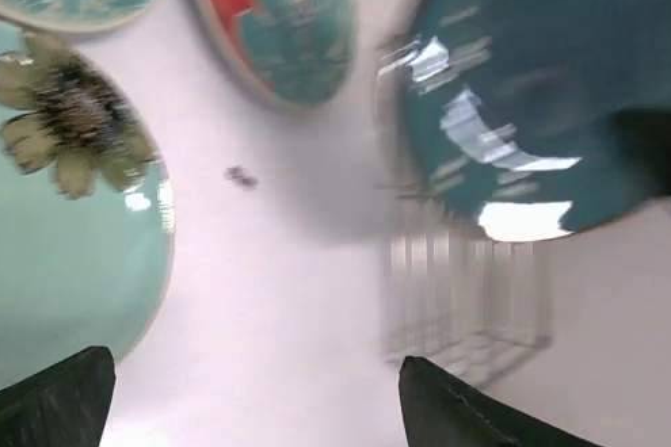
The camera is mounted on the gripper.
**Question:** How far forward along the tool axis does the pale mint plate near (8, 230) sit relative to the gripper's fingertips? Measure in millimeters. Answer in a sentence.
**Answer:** Measured along the approach axis, the fingertips are short of the pale mint plate near (8, 230) by 127 millimeters.

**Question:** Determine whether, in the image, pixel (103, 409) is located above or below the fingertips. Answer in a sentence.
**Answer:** Pixel (103, 409) appears below the fingertips in the image.

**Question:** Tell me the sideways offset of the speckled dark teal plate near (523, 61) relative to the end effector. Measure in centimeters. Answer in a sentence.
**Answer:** With respect to the gripper tips, the lateral displacement of the speckled dark teal plate near (523, 61) is 16.2 centimeters to the right.

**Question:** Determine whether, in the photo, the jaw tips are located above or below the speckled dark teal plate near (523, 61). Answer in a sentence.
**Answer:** The jaw tips appear below the speckled dark teal plate near (523, 61) in the photo.

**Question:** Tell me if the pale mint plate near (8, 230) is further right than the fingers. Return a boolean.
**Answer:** false

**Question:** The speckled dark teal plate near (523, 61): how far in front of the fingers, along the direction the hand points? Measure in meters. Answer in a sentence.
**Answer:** The approach-axis offset between the TCP and the speckled dark teal plate near (523, 61) is 0.250 meters.

